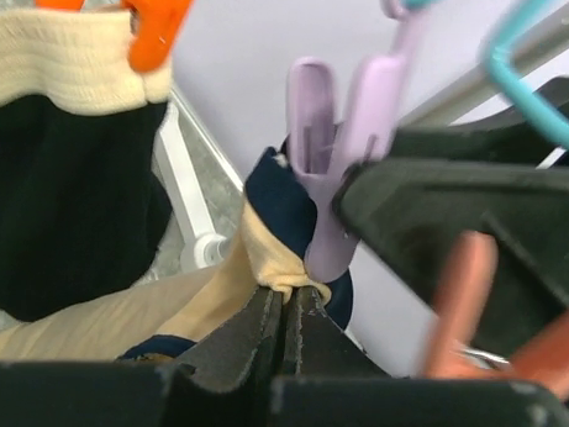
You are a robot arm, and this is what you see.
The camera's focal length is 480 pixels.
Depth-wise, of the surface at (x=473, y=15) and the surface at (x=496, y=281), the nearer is the surface at (x=496, y=281).
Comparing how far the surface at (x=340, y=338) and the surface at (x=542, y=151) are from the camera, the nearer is the surface at (x=340, y=338).
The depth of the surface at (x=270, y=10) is 56.2cm.
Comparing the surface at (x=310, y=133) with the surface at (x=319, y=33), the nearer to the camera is the surface at (x=310, y=133).
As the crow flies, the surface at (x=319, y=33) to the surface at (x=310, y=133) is 46.2cm.
